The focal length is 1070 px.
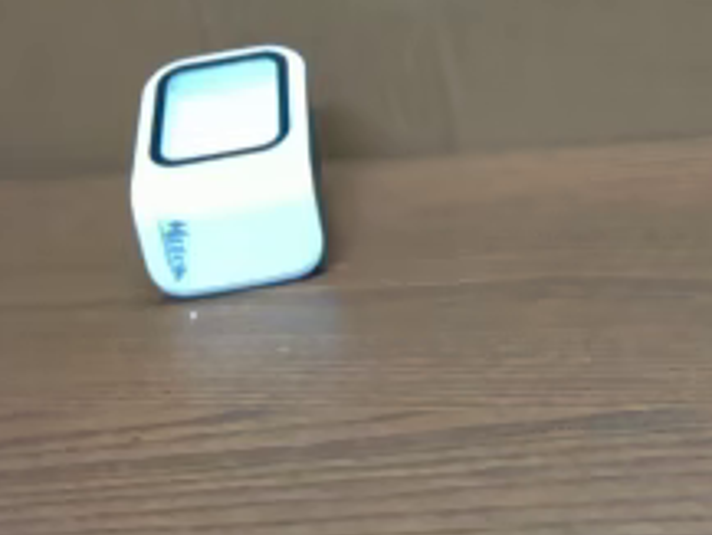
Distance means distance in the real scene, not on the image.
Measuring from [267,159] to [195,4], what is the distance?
18.0cm

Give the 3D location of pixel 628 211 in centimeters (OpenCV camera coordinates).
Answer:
(14.4, -2.9, 54.6)

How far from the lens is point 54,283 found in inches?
23.78

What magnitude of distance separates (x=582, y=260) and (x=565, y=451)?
142mm

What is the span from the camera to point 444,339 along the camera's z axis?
47.4cm

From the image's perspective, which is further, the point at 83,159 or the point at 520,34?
the point at 83,159

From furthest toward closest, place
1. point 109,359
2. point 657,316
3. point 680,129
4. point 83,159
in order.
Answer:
point 83,159 → point 680,129 → point 109,359 → point 657,316

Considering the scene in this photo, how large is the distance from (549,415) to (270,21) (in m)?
0.343

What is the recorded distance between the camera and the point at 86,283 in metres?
0.596

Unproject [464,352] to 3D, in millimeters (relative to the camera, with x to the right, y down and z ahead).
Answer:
(48, 36, 463)

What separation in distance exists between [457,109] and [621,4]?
0.120 meters

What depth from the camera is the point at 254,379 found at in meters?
0.479

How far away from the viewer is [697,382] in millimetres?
411

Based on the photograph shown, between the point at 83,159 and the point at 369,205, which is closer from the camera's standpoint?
the point at 369,205

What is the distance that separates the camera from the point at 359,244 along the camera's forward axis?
1.877 ft

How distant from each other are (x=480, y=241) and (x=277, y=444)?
172mm

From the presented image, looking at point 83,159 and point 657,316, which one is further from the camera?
point 83,159

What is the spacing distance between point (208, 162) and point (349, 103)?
0.506ft

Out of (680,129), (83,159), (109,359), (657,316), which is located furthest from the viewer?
(83,159)

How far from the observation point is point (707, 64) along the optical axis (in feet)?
1.922

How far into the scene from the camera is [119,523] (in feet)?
1.347

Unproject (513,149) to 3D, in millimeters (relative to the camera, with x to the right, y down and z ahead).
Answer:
(98, -73, 646)

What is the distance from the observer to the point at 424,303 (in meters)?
0.503
